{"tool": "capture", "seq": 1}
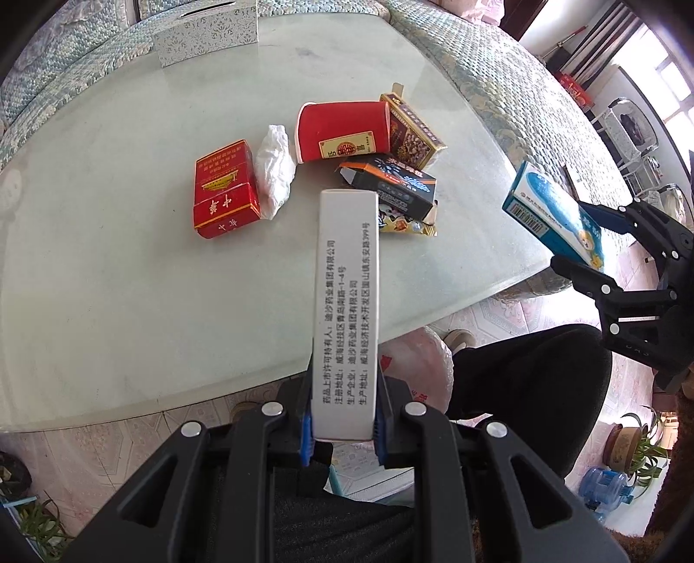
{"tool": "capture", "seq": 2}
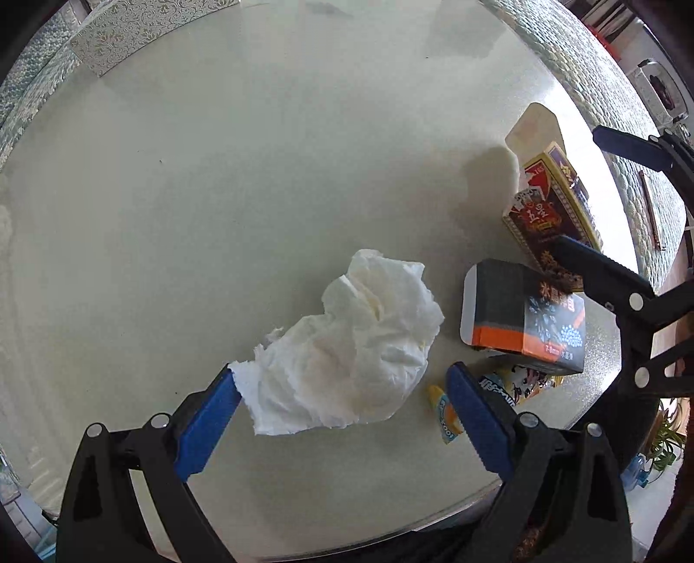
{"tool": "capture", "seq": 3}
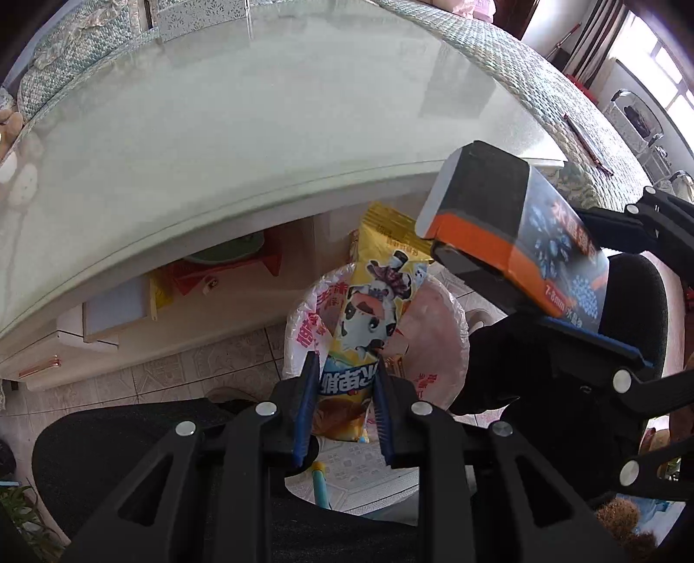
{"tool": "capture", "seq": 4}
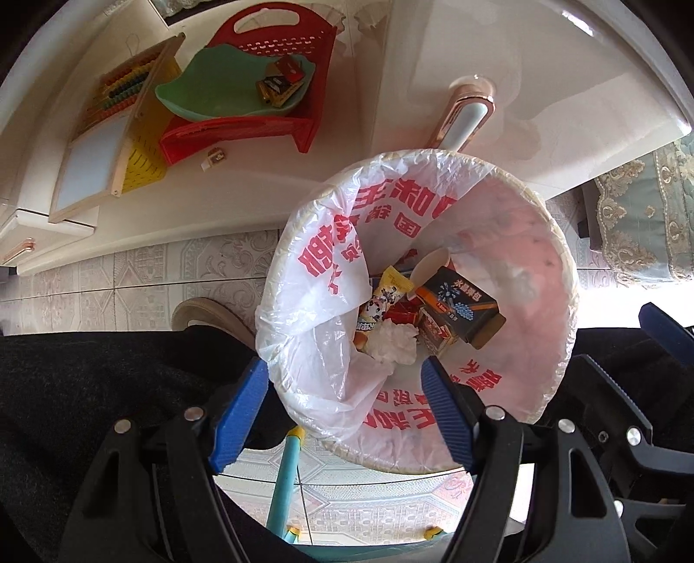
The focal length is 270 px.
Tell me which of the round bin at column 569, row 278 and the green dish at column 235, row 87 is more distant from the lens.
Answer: green dish
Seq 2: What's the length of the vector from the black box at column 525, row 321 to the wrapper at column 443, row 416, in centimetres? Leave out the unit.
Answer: 6.8
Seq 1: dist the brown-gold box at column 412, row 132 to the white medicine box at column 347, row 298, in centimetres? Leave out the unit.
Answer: 21.9
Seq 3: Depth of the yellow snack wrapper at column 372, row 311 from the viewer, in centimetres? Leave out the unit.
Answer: 10.4
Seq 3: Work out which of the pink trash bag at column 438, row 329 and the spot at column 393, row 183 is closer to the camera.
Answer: spot at column 393, row 183
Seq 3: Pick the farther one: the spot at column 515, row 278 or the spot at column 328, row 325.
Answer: spot at column 328, row 325
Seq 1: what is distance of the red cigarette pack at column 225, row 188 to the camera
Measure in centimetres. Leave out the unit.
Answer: 19.8
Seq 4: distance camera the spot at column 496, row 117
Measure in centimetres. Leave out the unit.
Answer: 13.2
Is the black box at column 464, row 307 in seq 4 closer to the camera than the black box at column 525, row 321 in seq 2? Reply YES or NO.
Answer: NO
